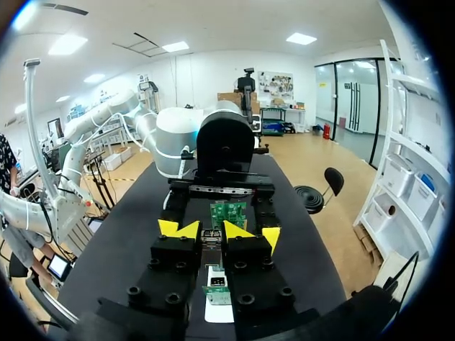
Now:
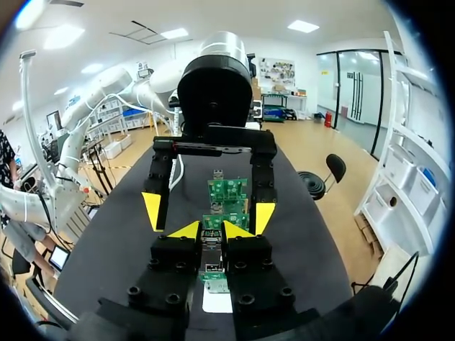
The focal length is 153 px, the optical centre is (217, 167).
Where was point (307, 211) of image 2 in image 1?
[304, 225]
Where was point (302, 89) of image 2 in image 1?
[301, 102]
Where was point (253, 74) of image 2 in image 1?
[251, 89]
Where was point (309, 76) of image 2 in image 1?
[307, 89]
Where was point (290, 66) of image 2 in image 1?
[288, 79]
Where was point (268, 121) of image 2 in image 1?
[267, 135]
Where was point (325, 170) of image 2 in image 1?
[323, 183]
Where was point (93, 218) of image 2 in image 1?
[96, 232]
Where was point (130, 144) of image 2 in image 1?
[130, 156]
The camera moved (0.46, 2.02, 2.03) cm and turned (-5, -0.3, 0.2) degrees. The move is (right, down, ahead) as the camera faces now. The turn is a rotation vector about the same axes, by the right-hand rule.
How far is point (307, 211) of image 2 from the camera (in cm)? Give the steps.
Same point in image 1: (304, 225)
Lens distortion: too large to triangulate
Depth by eye ≈ 34.1 cm
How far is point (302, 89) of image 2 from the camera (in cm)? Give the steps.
Same point in image 1: (301, 102)
Lens distortion: too large to triangulate
Depth by eye ≈ 348.7 cm
